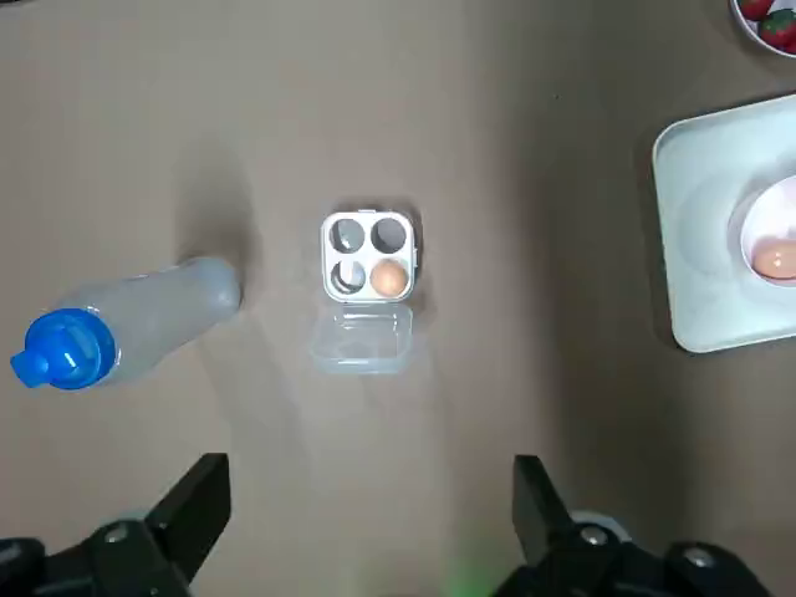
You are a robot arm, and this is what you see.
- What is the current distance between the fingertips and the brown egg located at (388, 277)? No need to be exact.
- 15 in
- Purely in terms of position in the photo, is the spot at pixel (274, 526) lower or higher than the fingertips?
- lower
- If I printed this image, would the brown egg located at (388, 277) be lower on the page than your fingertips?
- no
